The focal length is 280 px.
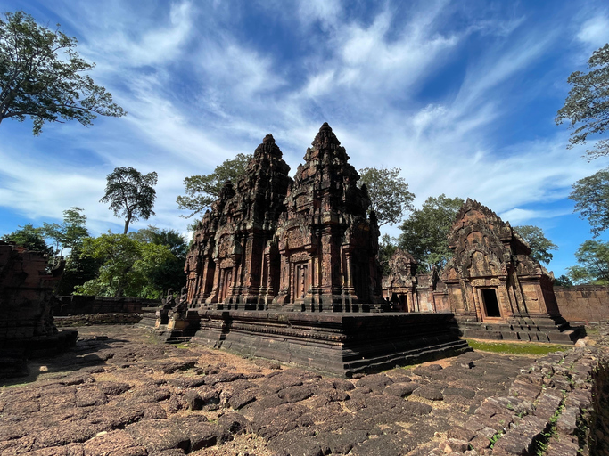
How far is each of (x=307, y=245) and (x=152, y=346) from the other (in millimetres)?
6045

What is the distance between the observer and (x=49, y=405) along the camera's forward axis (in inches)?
150

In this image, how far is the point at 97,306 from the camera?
19.8 meters

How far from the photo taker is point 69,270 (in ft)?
92.8

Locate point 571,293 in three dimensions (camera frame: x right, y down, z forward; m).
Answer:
(19.74, 4.86, 19.95)

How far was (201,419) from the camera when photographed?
3.38 m

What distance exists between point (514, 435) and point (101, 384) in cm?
587

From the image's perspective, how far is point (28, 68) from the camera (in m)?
15.7

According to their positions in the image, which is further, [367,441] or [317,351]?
[317,351]

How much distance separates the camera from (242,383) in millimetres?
4836

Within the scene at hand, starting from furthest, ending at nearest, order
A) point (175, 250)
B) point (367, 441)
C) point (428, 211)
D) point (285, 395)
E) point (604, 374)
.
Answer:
point (175, 250), point (428, 211), point (604, 374), point (285, 395), point (367, 441)

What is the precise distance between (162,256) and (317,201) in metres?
20.9

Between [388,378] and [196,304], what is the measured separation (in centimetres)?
1269

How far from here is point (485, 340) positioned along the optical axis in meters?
11.6

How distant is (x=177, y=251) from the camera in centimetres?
3600

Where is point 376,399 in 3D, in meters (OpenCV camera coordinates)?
(1.06, 2.50, 3.98)

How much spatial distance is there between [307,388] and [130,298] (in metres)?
22.1

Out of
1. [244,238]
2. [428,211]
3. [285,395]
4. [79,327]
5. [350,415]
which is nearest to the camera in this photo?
[350,415]

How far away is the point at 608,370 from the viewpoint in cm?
561

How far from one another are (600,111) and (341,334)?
25.1m

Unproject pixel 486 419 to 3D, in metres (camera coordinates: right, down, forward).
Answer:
(1.75, 1.84, 2.60)

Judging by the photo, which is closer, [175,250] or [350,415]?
[350,415]
